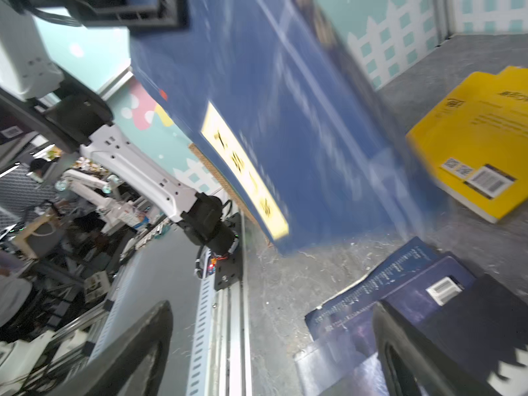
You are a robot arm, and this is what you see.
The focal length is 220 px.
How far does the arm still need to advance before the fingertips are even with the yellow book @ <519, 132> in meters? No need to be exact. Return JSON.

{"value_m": 0.23}

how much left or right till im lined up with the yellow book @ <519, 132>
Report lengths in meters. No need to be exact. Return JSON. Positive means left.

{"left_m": -0.32}

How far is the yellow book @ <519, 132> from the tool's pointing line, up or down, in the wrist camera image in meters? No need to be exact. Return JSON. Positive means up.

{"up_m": 0.02}

